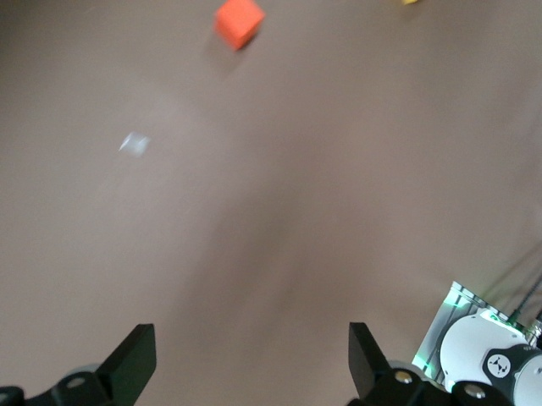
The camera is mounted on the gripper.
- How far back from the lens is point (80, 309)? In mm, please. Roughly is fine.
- about 481 millimetres
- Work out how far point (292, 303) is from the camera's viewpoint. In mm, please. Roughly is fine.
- about 572 millimetres
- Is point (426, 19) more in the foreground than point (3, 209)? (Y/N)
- N
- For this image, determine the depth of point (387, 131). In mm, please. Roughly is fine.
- about 614 millimetres
